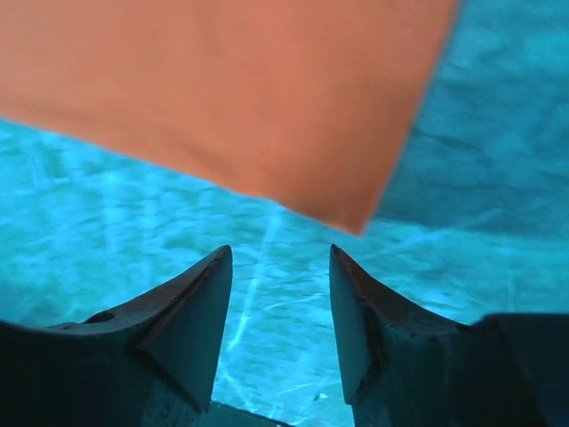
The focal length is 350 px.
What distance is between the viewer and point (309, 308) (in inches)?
8.55

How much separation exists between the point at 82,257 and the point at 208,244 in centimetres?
12.8

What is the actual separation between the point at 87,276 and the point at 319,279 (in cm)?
20.4

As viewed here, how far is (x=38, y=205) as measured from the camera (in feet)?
0.81

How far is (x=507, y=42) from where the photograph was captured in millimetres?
109

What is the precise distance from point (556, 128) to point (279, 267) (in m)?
0.14

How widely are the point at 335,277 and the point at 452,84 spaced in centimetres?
7.9

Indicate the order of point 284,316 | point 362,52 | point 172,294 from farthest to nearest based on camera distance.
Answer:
point 284,316, point 362,52, point 172,294

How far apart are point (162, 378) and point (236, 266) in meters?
0.14

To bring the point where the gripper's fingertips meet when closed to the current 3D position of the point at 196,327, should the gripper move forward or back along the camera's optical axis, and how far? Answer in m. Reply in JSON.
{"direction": "back", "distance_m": 0.053}

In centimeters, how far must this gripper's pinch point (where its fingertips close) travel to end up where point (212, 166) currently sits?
6.0

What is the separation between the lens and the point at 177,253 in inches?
9.00

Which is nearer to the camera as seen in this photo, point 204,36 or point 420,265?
point 204,36

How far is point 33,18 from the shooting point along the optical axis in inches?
6.23

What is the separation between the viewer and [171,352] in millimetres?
77

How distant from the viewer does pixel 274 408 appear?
1.048ft

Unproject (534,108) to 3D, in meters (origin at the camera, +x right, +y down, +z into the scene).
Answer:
(0.082, -0.035, 0.117)

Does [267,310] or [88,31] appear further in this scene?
[267,310]

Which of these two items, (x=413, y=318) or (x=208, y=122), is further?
(x=208, y=122)

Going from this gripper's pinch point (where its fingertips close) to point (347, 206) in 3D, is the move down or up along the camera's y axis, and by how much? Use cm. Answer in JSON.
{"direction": "up", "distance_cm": 2.1}

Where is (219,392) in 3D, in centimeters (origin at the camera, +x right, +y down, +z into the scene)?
(-7.0, 17.6, 33.8)

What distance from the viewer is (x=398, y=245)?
168 millimetres

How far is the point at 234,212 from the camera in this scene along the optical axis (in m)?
0.19

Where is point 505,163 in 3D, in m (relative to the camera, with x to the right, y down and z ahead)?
(0.080, -0.018, 0.130)

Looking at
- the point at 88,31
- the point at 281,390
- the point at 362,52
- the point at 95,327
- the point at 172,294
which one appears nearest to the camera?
the point at 95,327

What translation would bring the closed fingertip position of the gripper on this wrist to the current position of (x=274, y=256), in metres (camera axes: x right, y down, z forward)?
(-0.005, 0.007, 0.051)

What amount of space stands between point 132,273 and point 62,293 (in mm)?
115
